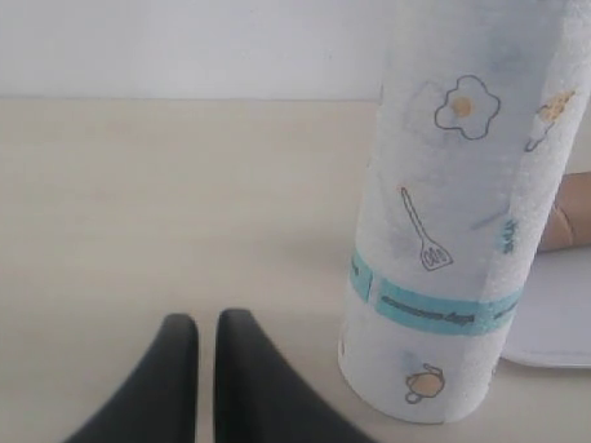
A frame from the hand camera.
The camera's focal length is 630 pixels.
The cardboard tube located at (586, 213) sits 406 mm from the gripper's fingertips.
